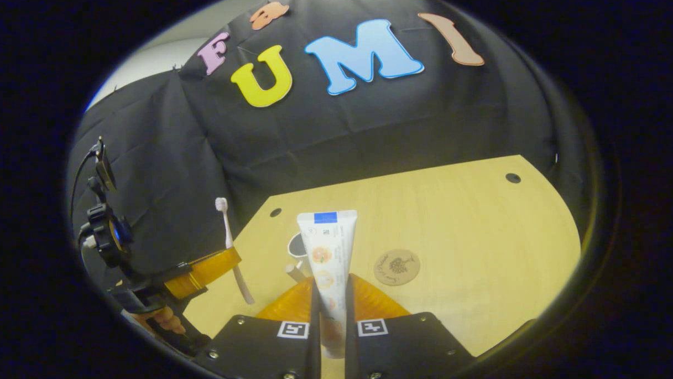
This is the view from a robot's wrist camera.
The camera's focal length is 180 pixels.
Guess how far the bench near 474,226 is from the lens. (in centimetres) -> 28.1
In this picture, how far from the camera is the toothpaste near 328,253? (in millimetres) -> 101
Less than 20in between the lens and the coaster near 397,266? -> Yes.
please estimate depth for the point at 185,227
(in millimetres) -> 720
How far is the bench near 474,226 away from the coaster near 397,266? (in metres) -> 0.193
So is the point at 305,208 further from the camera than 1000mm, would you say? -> No.
